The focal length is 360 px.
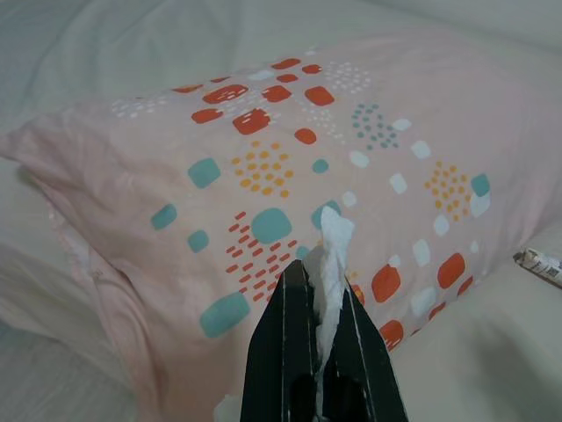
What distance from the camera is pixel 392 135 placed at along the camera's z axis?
342mm

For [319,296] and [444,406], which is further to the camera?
[444,406]

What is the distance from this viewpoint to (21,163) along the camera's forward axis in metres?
0.362

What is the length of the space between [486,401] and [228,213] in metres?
0.289

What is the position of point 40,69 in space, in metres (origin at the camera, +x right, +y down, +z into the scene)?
(-0.380, -0.221, 0.557)

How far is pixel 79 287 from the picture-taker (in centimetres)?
36.4

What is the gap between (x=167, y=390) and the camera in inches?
11.10

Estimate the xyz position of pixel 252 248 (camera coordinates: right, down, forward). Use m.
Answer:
(-0.023, 0.028, 0.266)

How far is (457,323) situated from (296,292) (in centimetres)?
34.3

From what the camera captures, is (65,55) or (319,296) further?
(65,55)

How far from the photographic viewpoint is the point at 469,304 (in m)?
0.380

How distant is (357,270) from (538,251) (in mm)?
288

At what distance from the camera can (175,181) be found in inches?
11.30

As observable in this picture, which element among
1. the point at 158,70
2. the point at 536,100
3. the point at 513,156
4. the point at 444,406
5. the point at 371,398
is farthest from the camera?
the point at 158,70

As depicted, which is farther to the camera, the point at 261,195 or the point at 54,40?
the point at 54,40

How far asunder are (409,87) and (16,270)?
1.553 feet

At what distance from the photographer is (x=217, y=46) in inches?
24.77

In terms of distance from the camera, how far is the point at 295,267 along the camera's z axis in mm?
97

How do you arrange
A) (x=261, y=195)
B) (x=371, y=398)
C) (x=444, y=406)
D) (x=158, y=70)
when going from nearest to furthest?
(x=371, y=398) < (x=261, y=195) < (x=444, y=406) < (x=158, y=70)

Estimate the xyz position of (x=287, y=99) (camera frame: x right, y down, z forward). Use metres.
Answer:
(0.004, -0.107, 0.344)

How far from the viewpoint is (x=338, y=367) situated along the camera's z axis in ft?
0.224

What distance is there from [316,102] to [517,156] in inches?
8.96
